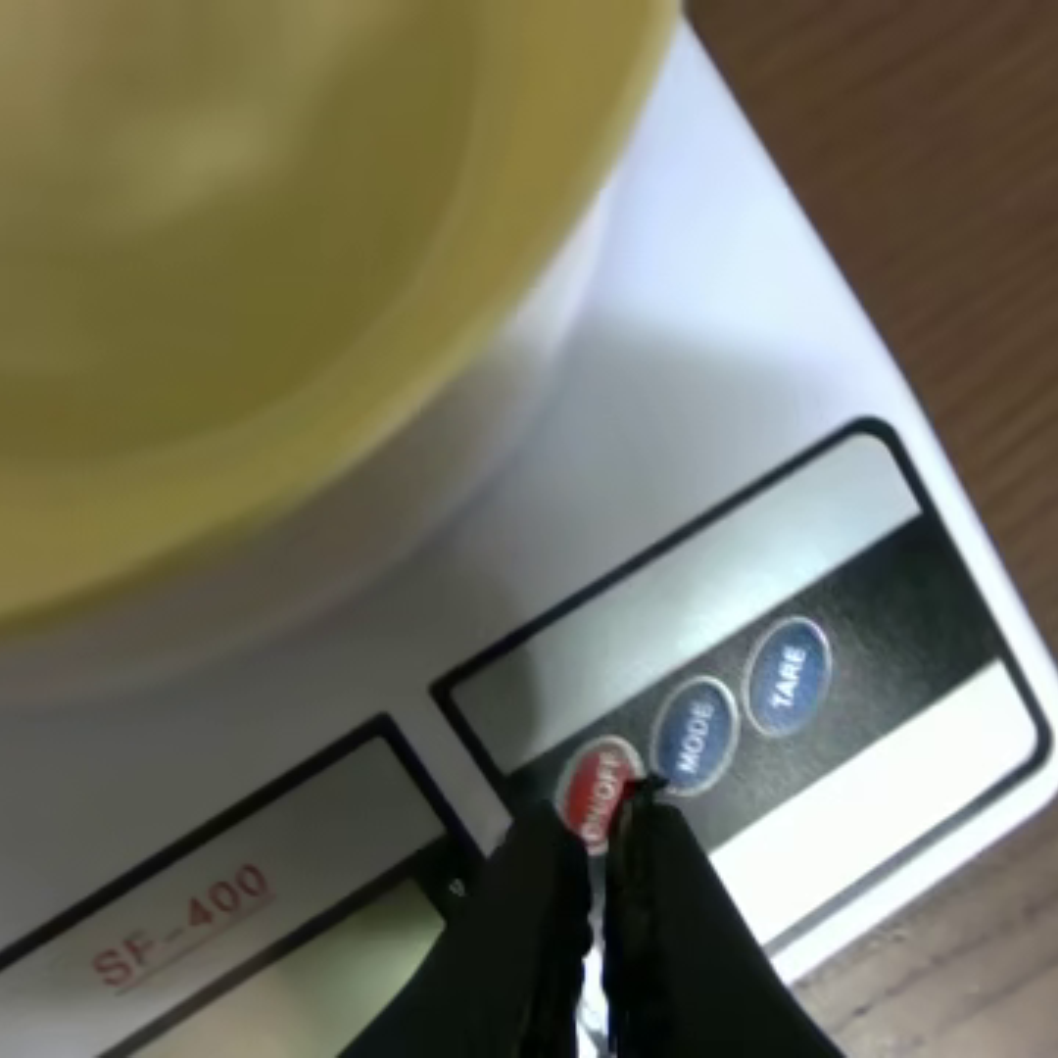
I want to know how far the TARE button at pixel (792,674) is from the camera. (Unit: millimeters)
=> 125 millimeters.
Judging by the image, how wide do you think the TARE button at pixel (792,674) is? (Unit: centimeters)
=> 1.1 centimeters.
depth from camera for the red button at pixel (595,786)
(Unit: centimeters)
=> 12.1 centimeters.
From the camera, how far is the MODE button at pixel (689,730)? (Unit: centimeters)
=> 12.3 centimeters.
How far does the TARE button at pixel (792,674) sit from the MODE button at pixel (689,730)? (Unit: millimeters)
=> 15 millimeters.
